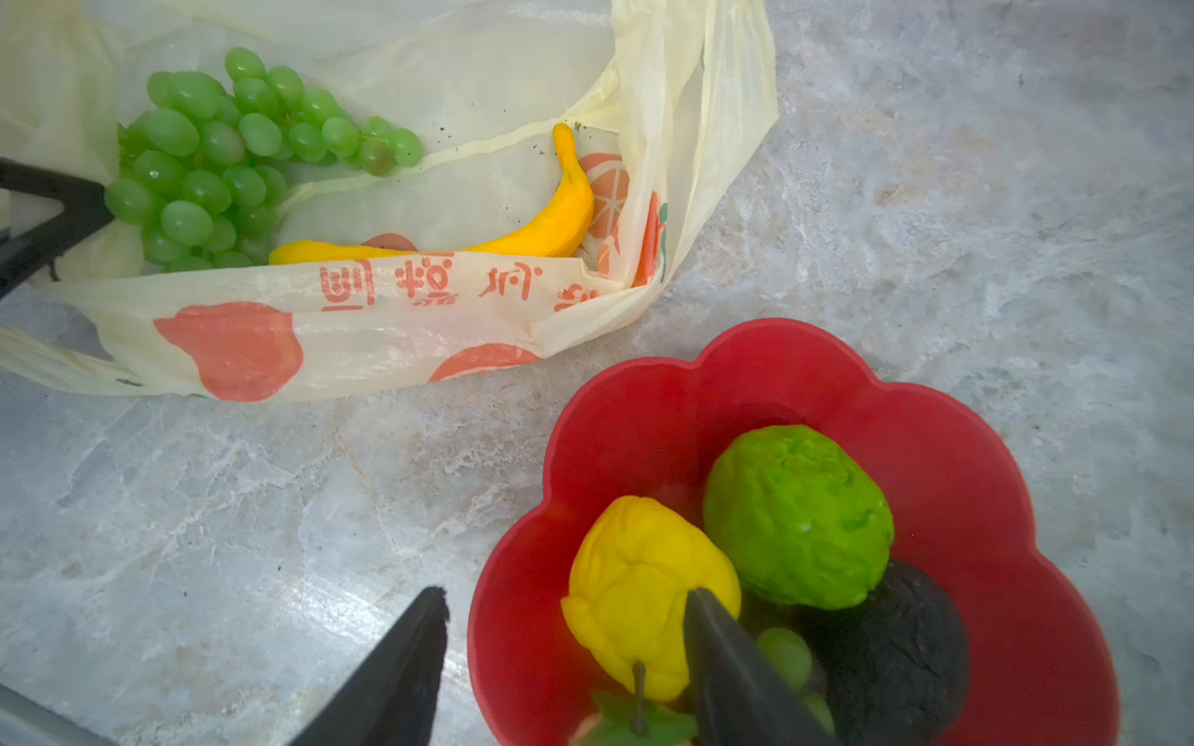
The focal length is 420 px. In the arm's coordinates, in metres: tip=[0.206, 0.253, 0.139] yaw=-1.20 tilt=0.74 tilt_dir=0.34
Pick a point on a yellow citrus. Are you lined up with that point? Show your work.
Yellow citrus: pixel (640, 581)
Going straight down, the gripper lands at: (569, 556)
Gap right in the picture ≈ 0.026 m
Gap up in the picture ≈ -0.005 m
Picture right, in the arm's axes = (cos(yaw), sin(yaw)) = (cos(-1.20), sin(-1.20)) = (0.362, -0.932)
Picture up, in the arm's axes = (-sin(yaw), cos(yaw)) = (0.932, 0.362)
Move = gap right × picture right + gap up × picture up = 0.026 × (0.362, -0.932) + (-0.005) × (0.932, 0.362) = (0.005, -0.026) m
Target = tip + move = (0.206, 0.253) + (0.005, -0.026) = (0.211, 0.227) m
Distance to move = √(0.005² + (-0.026)²) = 0.026 m
Lined up (within 0.02 m)? 0.026 ≥ 0.02, so no
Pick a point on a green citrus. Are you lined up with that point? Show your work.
Green citrus: pixel (798, 517)
Going straight down, the gripper lands at: (569, 556)
Gap right in the picture ≈ 0.086 m
Gap up in the picture ≈ 0.018 m
Picture right, in the arm's axes = (cos(yaw), sin(yaw)) = (cos(-1.20), sin(-1.20)) = (0.362, -0.932)
Picture up, in the arm's axes = (-sin(yaw), cos(yaw)) = (0.932, 0.362)
Move = gap right × picture right + gap up × picture up = 0.086 × (0.362, -0.932) + 0.018 × (0.932, 0.362) = (0.048, -0.074) m
Target = tip + move = (0.206, 0.253) + (0.048, -0.074) = (0.254, 0.179) m
Distance to move = √(0.048² + (-0.074)²) = 0.088 m
Lined up (within 0.02 m)? 0.088 ≥ 0.02, so no
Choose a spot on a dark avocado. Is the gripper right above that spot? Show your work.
Dark avocado: pixel (904, 646)
Going straight down, the gripper lands at: (569, 556)
Gap right in the picture ≈ 0.135 m
Gap up in the picture ≈ -0.029 m
Picture right, in the arm's axes = (cos(yaw), sin(yaw)) = (cos(-1.20), sin(-1.20)) = (0.362, -0.932)
Picture up, in the arm's axes = (-sin(yaw), cos(yaw)) = (0.932, 0.362)
Move = gap right × picture right + gap up × picture up = 0.135 × (0.362, -0.932) + (-0.029) × (0.932, 0.362) = (0.022, -0.136) m
Target = tip + move = (0.206, 0.253) + (0.022, -0.136) = (0.228, 0.117) m
Distance to move = √(0.022² + (-0.136)²) = 0.138 m
Lined up (within 0.02 m)? 0.138 ≥ 0.02, so no
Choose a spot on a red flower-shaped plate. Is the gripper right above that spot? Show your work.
Red flower-shaped plate: pixel (969, 452)
Going straight down, the gripper lands at: (569, 556)
Gap right in the picture ≈ 0.183 m
Gap up in the picture ≈ 0.045 m
Picture right, in the arm's axes = (cos(yaw), sin(yaw)) = (cos(-1.20), sin(-1.20)) = (0.362, -0.932)
Picture up, in the arm's axes = (-sin(yaw), cos(yaw)) = (0.932, 0.362)
Move = gap right × picture right + gap up × picture up = 0.183 × (0.362, -0.932) + 0.045 × (0.932, 0.362) = (0.108, -0.154) m
Target = tip + move = (0.206, 0.253) + (0.108, -0.154) = (0.314, 0.099) m
Distance to move = √(0.108² + (-0.154)²) = 0.188 m
Lined up (within 0.02 m)? 0.188 ≥ 0.02, so no
